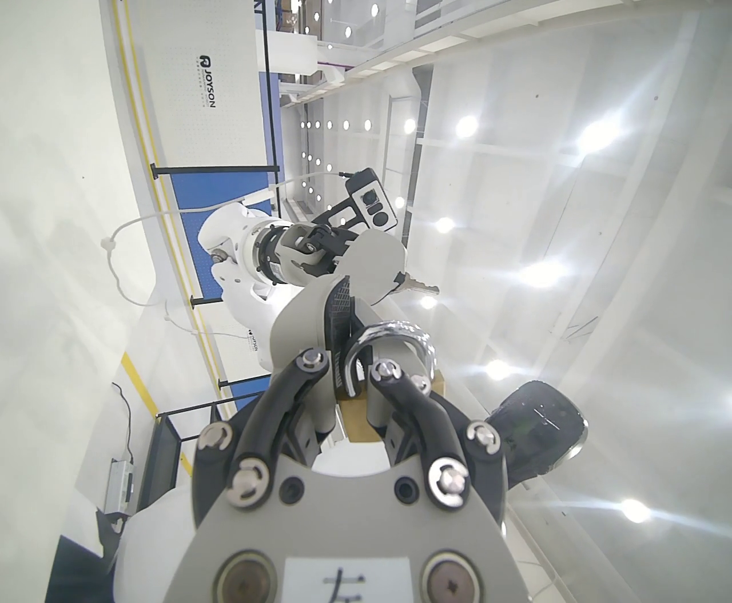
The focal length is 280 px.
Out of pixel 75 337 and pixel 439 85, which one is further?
pixel 439 85

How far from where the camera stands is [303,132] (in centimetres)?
682.7

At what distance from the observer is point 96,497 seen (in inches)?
44.74

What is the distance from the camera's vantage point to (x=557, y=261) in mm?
3562

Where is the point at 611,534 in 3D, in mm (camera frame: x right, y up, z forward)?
(3156, -2868, 2968)

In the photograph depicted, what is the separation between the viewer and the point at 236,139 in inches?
94.71

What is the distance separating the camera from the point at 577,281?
339.3 centimetres

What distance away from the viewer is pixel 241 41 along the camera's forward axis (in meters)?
2.027

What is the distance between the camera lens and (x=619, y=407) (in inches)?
116.10

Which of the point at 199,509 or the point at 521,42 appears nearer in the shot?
the point at 199,509

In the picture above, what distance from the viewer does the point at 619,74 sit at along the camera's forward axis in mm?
2676

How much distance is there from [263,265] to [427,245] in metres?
5.247

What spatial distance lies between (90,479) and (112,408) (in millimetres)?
428

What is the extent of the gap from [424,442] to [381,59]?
613.9cm

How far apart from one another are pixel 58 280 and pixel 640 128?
455.9cm

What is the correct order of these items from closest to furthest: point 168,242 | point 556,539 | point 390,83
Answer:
point 168,242, point 556,539, point 390,83

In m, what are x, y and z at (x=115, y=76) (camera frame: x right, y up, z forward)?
(-1.758, 1.655, 1.799)

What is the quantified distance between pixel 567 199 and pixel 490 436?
4450 millimetres

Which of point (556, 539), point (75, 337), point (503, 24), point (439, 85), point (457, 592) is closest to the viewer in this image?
point (457, 592)

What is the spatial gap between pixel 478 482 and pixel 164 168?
3.150 m

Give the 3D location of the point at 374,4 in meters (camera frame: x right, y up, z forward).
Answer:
(0.334, 5.166, 4.365)

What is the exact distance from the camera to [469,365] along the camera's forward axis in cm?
494.3

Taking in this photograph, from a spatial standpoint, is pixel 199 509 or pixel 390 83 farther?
pixel 390 83
